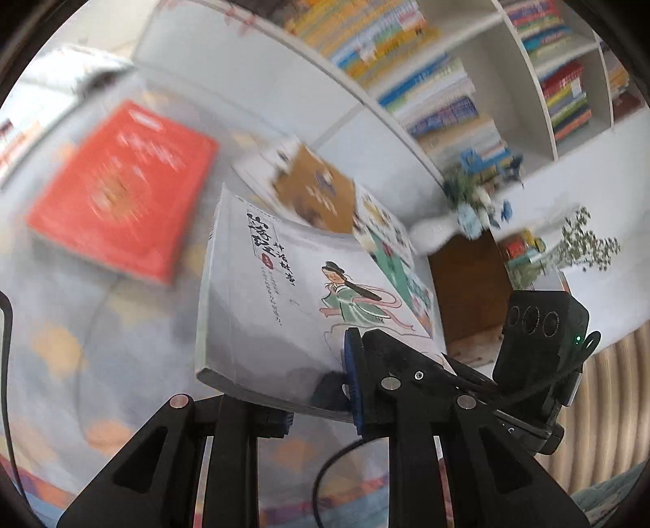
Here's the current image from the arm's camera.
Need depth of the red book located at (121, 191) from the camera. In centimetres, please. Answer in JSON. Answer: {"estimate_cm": 17.7}
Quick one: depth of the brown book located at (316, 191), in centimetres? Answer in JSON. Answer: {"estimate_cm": 43.2}
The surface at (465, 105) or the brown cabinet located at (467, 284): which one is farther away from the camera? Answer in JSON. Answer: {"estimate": "brown cabinet located at (467, 284)"}
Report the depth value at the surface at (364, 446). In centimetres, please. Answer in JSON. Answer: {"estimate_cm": 28.8}
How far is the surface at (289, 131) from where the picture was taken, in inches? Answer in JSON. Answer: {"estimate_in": 18.8}
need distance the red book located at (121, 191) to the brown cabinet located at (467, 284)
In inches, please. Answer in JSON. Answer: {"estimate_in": 30.3}
